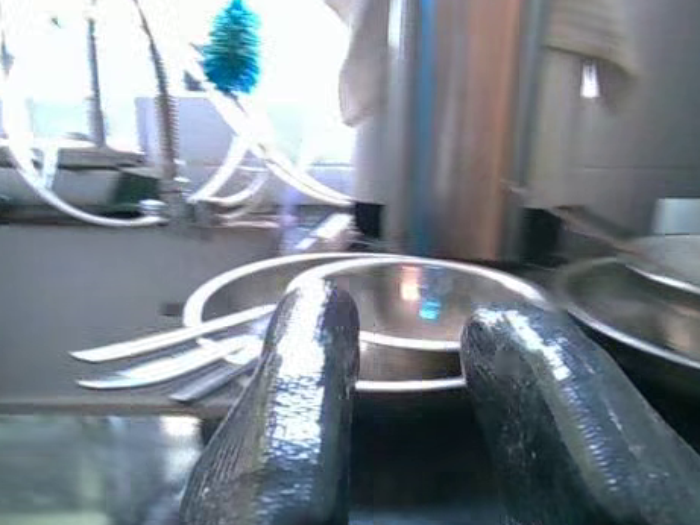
Identify the one closer to the camera: the steel bowl at [431, 295] or the spot at [489, 82].
The steel bowl at [431, 295].
delta depth the spot at [63, 132] vs the spot at [532, 331] in cm?
61.9 cm.
How far into the scene is the spot at [421, 187], counting from the camera in cm?
48.0 cm.
